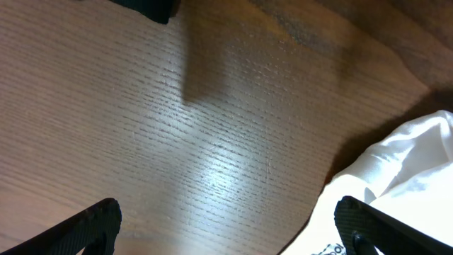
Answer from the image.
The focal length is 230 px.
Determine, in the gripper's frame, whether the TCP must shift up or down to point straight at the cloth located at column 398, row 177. down
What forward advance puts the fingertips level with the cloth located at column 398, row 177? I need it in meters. 0.052 m
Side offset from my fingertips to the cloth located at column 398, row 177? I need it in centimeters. 11.6 cm right
